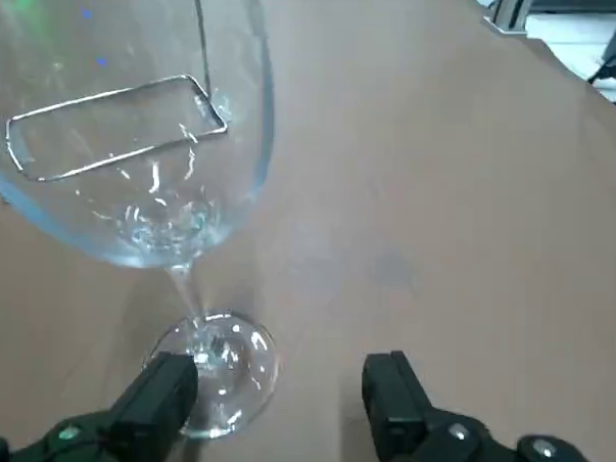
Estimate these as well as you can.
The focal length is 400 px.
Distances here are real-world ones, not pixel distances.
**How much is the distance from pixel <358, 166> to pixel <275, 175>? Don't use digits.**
Seventy-three millimetres

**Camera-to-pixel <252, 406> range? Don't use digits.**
One hundred ninety-one millimetres

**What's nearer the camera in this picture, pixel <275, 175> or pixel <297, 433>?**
Pixel <297, 433>

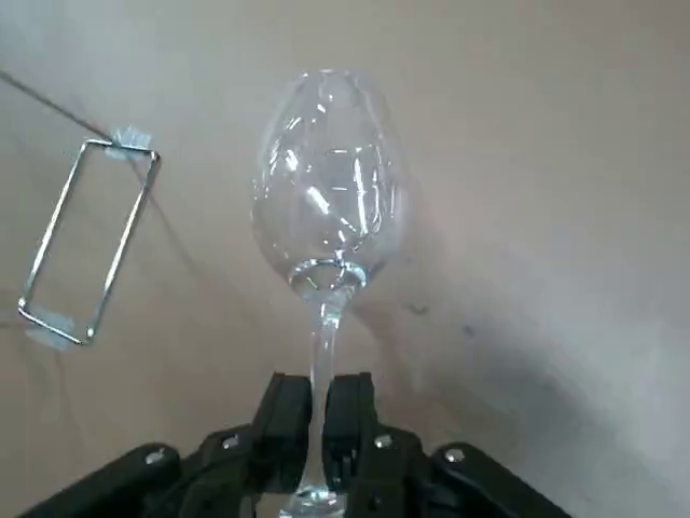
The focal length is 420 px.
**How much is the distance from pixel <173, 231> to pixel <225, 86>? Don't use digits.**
One hundred forty-seven millimetres

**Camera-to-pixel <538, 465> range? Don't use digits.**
Two hundred thirty-four millimetres

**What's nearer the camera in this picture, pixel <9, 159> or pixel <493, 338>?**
Pixel <493, 338>

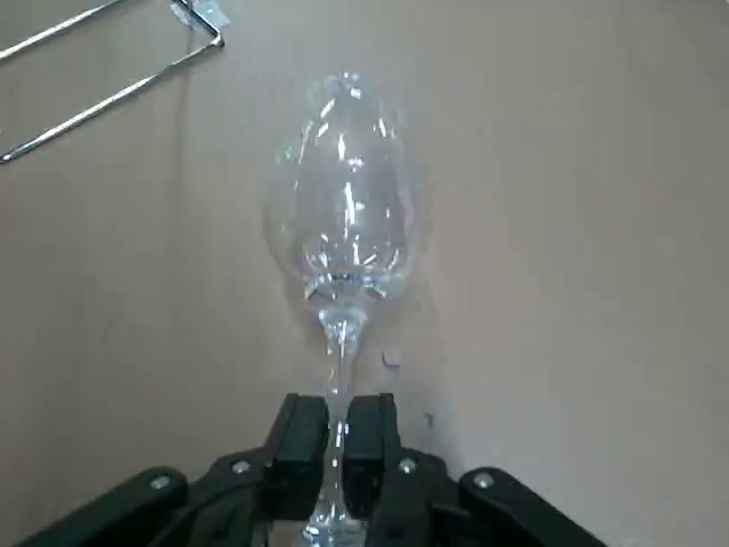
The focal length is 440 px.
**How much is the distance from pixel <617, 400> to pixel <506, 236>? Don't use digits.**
One hundred eight millimetres

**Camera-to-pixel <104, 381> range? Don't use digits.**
Two hundred thirty-eight millimetres

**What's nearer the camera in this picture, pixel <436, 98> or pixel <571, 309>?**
Pixel <571, 309>

